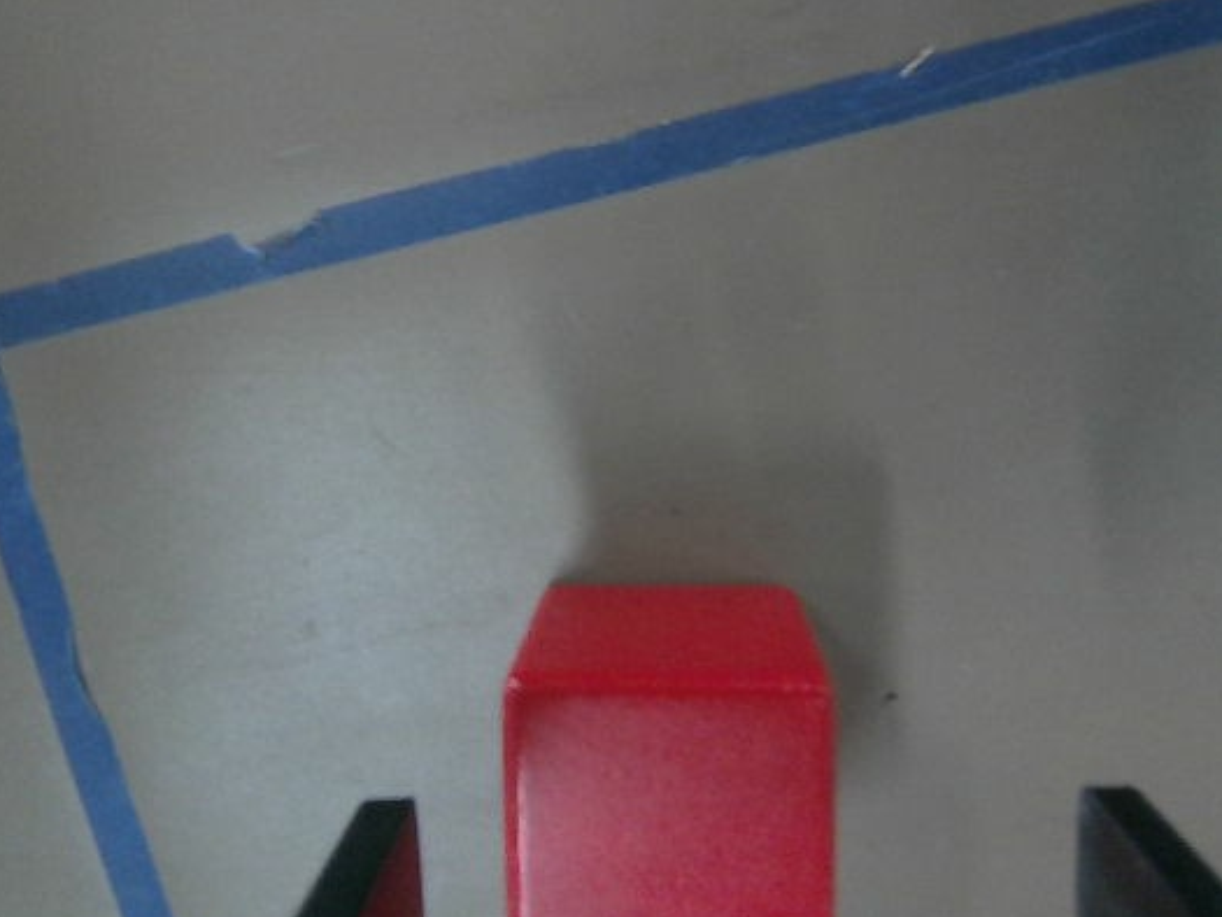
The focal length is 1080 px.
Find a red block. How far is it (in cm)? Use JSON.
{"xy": [669, 711], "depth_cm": 16.2}
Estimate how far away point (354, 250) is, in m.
0.197
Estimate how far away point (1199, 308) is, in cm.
19.7
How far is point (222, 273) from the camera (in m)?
0.198
